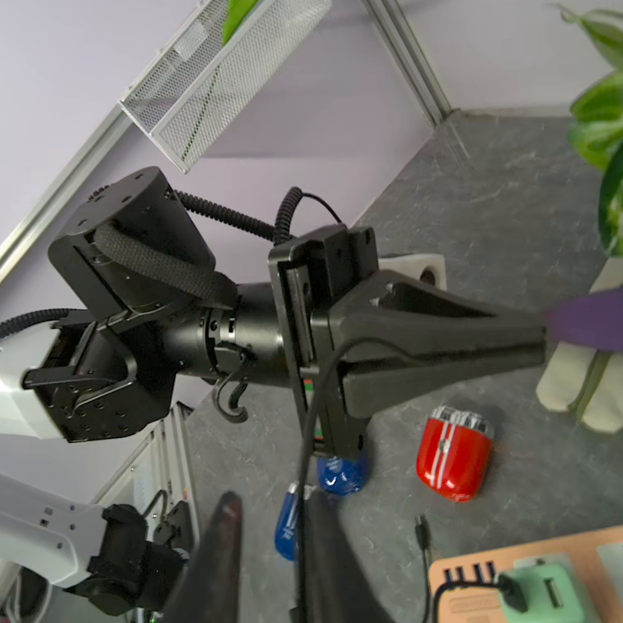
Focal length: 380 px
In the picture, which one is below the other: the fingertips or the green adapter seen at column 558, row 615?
The green adapter seen at column 558, row 615
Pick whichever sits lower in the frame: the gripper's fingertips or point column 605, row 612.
Point column 605, row 612
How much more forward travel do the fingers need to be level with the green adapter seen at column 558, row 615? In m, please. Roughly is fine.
0.05 m
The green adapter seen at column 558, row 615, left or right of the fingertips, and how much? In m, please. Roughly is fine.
Right: 0.15 m
